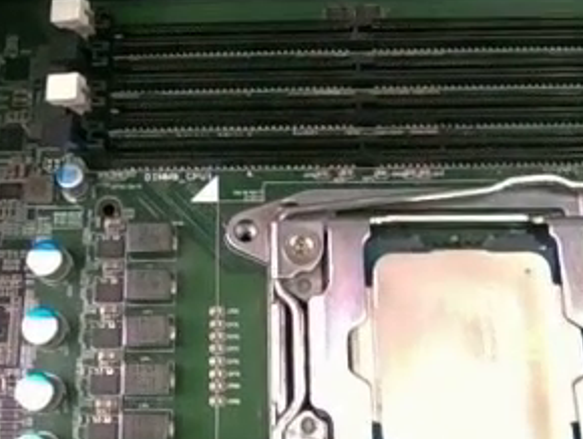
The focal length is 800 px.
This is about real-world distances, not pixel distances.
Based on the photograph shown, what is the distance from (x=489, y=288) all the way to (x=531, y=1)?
0.250 feet

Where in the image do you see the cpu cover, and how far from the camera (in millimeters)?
(316,331), 174 millimeters

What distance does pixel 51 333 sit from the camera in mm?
169

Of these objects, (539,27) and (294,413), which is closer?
(294,413)

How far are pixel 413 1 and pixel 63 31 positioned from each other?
0.286ft

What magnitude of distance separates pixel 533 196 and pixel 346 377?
0.199 ft

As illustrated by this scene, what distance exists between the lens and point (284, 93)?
0.632 ft

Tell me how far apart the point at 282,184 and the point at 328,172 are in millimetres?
11

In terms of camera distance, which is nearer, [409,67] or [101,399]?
[101,399]

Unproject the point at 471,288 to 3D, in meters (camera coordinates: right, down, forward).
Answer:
(0.038, 0.015, 0.176)

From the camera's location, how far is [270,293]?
179 mm

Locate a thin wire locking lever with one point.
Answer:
[443,192]

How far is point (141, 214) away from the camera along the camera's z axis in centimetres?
18.5

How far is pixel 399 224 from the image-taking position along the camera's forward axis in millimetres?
183

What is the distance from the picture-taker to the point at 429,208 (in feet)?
0.611

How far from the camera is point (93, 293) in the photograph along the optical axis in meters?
0.179

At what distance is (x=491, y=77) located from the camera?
0.196 m

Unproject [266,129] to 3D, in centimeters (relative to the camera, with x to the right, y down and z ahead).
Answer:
(-0.6, -2.2, 19.2)
